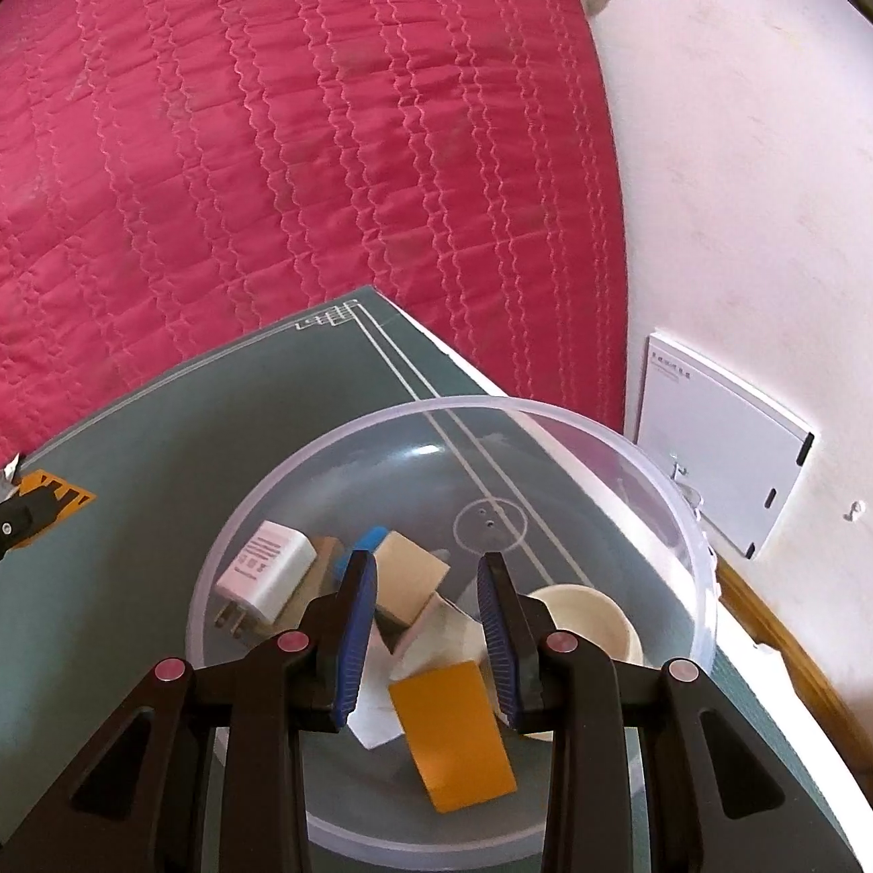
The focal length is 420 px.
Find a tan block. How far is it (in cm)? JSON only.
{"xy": [409, 574], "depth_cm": 15.8}
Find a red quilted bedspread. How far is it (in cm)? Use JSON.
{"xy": [118, 186], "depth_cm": 33.6}
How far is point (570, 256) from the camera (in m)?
0.627
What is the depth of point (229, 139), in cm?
36.7
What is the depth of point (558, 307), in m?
0.670
